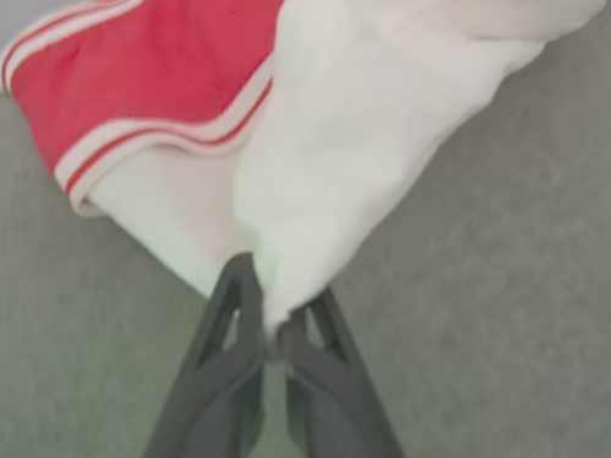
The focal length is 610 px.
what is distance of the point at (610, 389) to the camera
14.3 centimeters

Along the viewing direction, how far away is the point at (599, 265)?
15.4 centimeters

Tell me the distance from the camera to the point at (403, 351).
15.2 centimeters

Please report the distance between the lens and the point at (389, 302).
15.7 centimeters

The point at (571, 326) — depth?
14.9 centimeters

